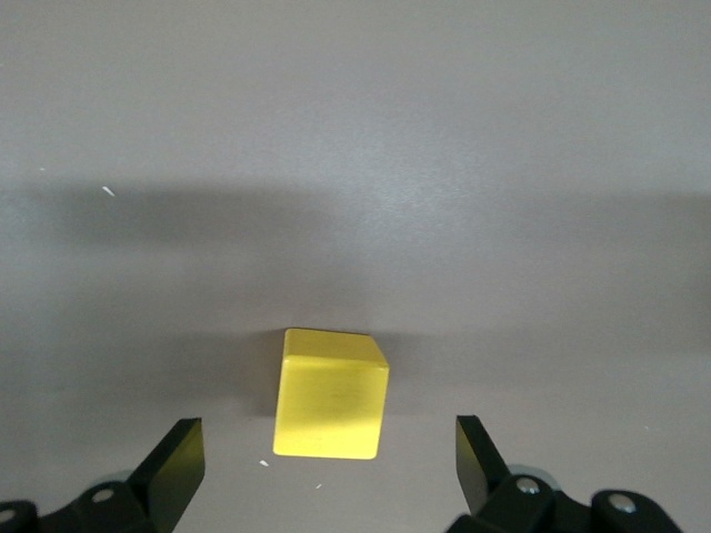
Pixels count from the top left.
Distance of the yellow block at pixel (x=331, y=395) from the lens?
Answer:
7.9 inches.
To grasp the yellow block at pixel (x=331, y=395), what opening width is needed?
Answer:
2.0 inches.
